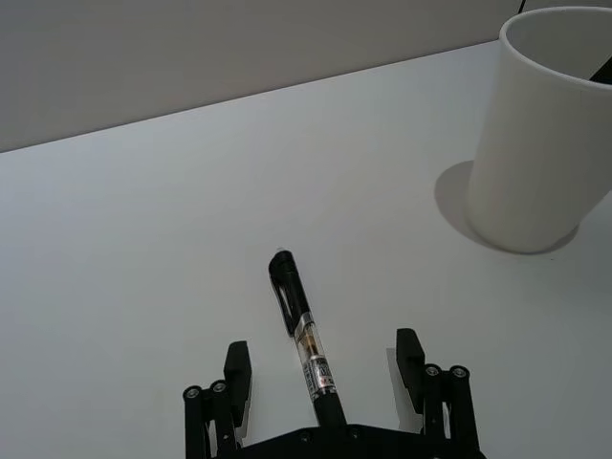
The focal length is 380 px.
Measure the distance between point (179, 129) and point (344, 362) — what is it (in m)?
0.23

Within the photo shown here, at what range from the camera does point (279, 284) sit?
20.9cm

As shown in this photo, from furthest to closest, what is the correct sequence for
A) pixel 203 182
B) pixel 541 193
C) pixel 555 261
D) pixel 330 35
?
pixel 330 35
pixel 203 182
pixel 555 261
pixel 541 193

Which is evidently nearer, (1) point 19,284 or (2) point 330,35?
(1) point 19,284

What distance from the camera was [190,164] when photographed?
0.28 metres

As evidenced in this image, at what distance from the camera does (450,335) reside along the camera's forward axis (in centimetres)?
19.3

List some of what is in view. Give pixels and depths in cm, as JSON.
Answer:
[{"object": "black pen", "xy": [299, 325], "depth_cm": 19.0}]

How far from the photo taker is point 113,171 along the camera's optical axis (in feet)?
0.90

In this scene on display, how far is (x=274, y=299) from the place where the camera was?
8.20 inches

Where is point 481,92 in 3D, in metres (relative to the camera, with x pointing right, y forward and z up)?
(0.166, 0.358, 0.126)

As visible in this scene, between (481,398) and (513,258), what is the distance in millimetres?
92

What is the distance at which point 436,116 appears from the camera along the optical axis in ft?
1.08

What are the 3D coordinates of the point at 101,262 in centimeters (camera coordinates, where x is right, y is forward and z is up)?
(-12.1, 22.0, -2.3)

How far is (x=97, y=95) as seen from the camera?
0.990ft

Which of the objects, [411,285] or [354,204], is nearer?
[411,285]

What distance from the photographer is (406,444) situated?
120 millimetres

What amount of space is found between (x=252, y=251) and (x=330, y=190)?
7.4 cm

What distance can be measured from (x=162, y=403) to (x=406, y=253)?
0.503 ft
